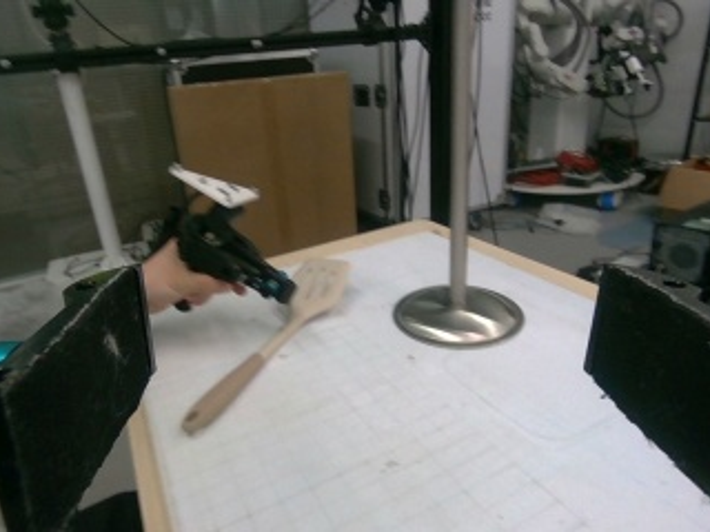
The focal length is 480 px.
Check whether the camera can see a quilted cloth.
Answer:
no
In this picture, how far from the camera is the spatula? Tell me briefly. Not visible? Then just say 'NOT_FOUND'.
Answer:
0.6 m, roughly.
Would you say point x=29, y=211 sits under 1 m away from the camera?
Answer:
no
